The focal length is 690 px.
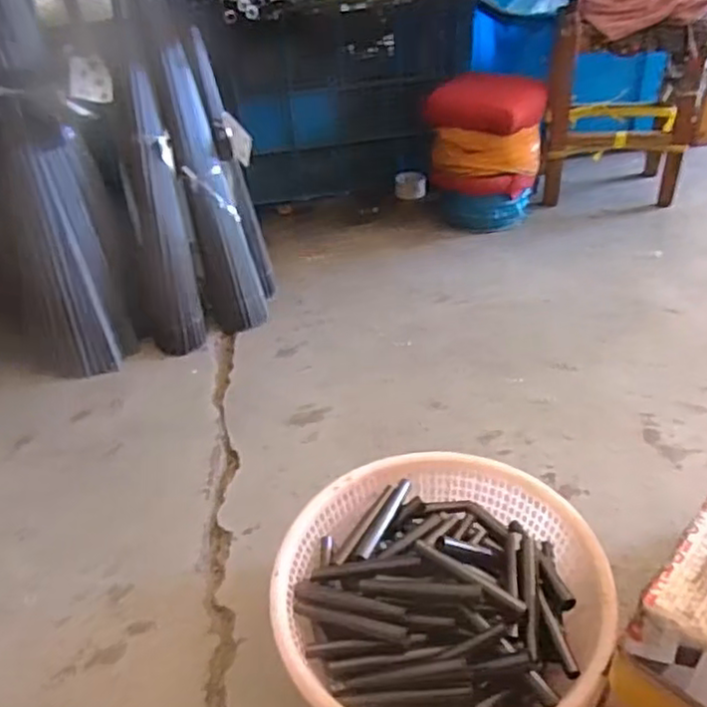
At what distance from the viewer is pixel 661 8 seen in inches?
56.46

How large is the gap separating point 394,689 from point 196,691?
10.33 inches

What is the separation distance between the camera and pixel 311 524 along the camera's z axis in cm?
92.4

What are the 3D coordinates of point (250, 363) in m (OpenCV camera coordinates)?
(-0.205, 0.021, 1.371)

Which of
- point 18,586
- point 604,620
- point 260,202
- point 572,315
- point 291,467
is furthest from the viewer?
point 260,202

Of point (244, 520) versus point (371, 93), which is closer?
point (244, 520)

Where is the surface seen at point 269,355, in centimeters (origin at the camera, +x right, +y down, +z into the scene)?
(-16.9, 0.5, 138.8)

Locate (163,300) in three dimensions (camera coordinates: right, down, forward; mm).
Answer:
(-381, -107, 1386)

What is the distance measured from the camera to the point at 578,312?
1.34 metres

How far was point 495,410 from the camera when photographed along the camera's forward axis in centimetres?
121.9

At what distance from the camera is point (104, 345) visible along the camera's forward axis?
1.36 metres

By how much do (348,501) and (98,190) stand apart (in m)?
0.82

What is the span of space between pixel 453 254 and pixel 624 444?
65.4cm

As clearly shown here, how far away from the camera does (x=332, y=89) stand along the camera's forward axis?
172.5 cm

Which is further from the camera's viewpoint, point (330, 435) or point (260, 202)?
point (260, 202)

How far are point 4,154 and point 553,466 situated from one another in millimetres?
1166

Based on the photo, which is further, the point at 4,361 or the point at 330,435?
the point at 4,361

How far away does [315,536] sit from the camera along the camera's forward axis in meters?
0.94

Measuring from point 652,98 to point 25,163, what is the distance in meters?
1.52

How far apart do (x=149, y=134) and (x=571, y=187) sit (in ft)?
3.85

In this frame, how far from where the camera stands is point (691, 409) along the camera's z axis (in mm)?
1187

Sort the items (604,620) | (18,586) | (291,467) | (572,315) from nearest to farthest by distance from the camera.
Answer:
1. (604,620)
2. (18,586)
3. (291,467)
4. (572,315)

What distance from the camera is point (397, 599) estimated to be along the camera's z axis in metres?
0.85
